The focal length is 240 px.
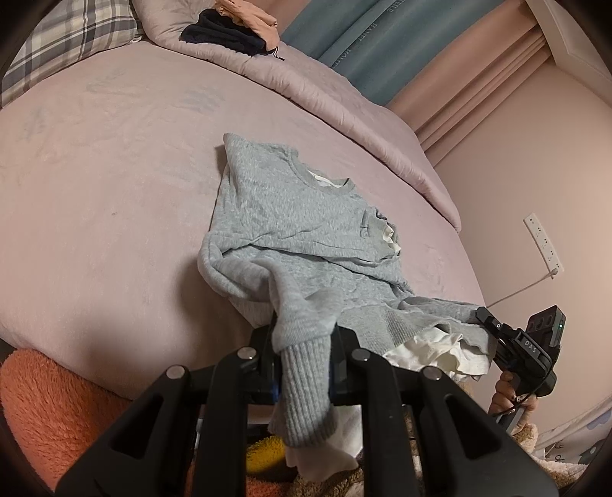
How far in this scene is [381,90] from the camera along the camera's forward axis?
47.32 inches

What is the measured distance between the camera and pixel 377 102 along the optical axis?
1266 millimetres

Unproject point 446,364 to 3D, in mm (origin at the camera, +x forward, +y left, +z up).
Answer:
(193, -148, -120)

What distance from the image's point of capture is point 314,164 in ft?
1.52

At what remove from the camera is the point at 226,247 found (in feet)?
0.74

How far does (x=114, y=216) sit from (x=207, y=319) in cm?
14.1

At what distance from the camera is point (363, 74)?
1.13m

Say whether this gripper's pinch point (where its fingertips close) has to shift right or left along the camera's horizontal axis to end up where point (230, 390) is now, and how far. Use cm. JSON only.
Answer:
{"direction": "left", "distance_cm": 2.3}

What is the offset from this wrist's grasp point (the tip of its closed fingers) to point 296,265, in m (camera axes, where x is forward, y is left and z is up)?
(0.145, 0.012, 0.018)

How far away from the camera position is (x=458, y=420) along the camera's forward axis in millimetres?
47

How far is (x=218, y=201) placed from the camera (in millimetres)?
261

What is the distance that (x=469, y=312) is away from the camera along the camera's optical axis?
0.25m

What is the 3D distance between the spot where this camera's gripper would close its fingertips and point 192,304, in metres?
0.12

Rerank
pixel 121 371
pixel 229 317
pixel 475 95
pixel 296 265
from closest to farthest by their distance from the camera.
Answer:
pixel 121 371 → pixel 229 317 → pixel 296 265 → pixel 475 95

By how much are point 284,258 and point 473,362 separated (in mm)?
266

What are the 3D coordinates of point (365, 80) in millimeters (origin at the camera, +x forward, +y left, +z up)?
(1151, -369, 1064)

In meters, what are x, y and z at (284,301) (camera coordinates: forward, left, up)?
(0.101, 0.010, -0.022)

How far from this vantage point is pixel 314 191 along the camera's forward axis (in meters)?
0.37

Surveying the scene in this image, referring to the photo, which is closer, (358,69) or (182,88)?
(182,88)

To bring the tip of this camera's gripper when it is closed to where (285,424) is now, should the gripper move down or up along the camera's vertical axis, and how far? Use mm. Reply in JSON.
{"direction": "down", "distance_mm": 28}

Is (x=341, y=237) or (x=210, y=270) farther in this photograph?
(x=341, y=237)

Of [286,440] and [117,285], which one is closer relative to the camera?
[286,440]

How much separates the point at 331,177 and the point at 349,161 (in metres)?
0.16

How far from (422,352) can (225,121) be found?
0.46 m

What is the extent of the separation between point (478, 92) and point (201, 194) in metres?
1.91

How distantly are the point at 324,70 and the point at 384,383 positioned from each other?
1.31 meters

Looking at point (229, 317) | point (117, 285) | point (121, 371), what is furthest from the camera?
point (229, 317)
